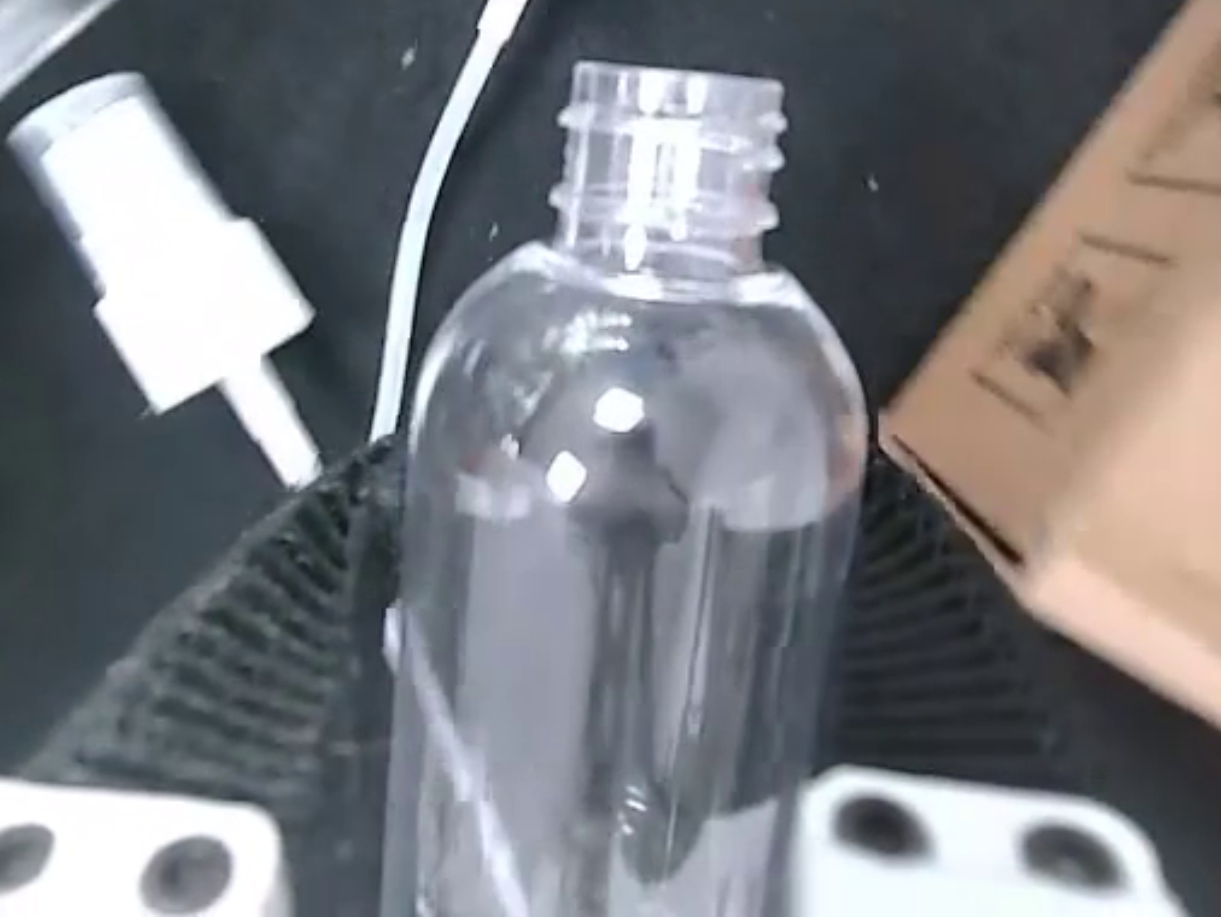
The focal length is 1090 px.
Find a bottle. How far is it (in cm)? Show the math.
Location: (635, 435)
Opposite edges: (409, 483), (854, 516)
Size in pixels = √((854 - 409)² + (516 - 483)²) = 446 px
Actual size ≈ 4.3 cm
Depth = focal length · actual size / size in pixels = 1090 · 4.3 / 446 = 10.5 cm
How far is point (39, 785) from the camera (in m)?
0.081
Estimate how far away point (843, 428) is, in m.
0.107
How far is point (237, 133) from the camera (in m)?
0.156
